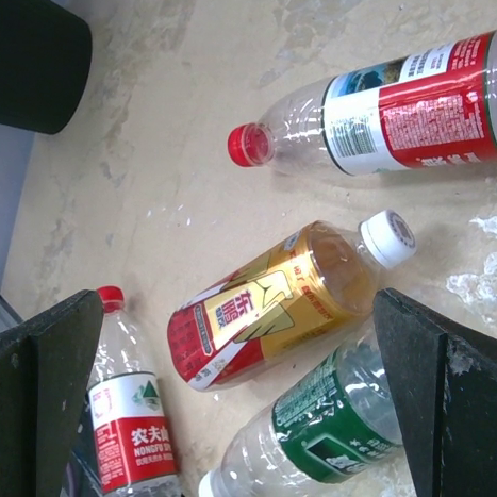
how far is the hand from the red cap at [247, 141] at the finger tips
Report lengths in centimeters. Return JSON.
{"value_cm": 21.2}
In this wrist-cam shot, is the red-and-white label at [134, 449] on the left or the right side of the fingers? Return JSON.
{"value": "left"}
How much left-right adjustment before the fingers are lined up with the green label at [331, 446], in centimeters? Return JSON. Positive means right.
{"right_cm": 4.8}
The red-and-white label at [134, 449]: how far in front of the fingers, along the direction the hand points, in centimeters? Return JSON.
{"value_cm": 2.6}
